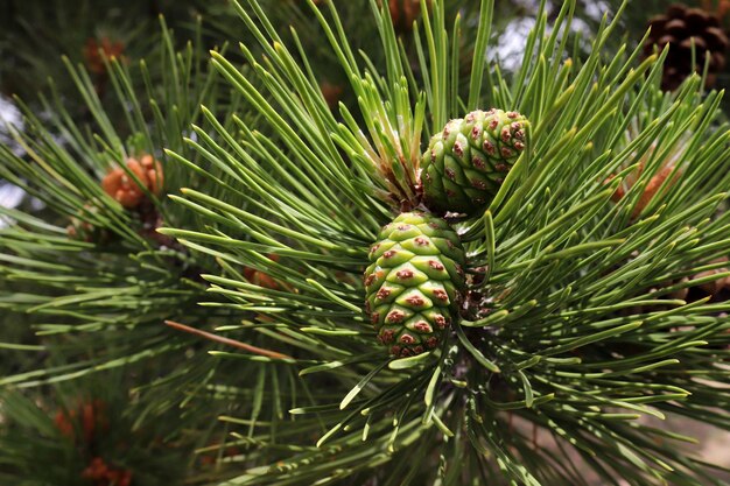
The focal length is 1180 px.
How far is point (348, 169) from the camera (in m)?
0.439
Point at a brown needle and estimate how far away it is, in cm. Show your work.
Position in the image: (226, 340)
Edge pixels: (165, 322), (293, 358)
Apparent span = sqrt((293 - 165)**2 + (358 - 322)**2) = 133 px
Physical span ~ 5.6 cm
Distance = focal length * physical span / apparent span = 1180 * 5.6 / 133 = 49.7 cm
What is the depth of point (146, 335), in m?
0.568
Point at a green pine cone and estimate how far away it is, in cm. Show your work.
Position in the image: (414, 282)
Edge pixels: (404, 356), (423, 213)
Apparent span = sqrt((423 - 404)**2 + (356 - 213)**2) = 144 px
Physical span ~ 5.1 cm
Distance = focal length * physical span / apparent span = 1180 * 5.1 / 144 = 41.8 cm
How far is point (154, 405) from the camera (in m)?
0.563
